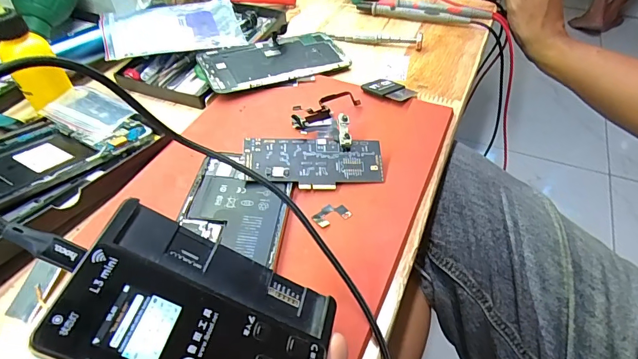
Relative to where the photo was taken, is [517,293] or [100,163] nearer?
[100,163]

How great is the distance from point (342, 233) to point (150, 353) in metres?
0.140

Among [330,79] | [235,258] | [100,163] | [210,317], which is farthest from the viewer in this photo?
[330,79]

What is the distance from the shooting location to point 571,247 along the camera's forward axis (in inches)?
14.28

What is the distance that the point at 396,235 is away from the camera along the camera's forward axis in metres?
0.257

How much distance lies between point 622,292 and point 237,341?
35.3 centimetres

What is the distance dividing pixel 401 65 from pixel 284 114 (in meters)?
0.138

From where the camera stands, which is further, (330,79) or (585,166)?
(585,166)

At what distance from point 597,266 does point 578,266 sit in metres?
0.019

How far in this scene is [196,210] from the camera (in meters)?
0.269

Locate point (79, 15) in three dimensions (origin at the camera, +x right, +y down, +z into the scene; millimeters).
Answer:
(-291, -199, 492)

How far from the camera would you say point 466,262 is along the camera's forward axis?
1.156 feet

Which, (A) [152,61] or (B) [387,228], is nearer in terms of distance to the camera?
(B) [387,228]

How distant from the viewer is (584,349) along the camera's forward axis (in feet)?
1.102

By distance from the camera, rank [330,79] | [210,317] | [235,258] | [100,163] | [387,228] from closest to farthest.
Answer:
[210,317] → [235,258] → [387,228] → [100,163] → [330,79]

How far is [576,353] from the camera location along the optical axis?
13.25 inches

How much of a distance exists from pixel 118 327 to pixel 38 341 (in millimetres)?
24

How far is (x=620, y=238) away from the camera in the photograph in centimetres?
119.1

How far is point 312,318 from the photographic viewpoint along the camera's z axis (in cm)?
18.8

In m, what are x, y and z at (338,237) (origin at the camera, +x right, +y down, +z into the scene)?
(0.012, 0.037, 0.257)

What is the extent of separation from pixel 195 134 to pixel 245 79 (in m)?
0.076

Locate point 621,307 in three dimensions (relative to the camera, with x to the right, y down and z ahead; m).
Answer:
(0.257, 0.109, 0.344)

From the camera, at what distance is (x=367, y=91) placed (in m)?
0.357
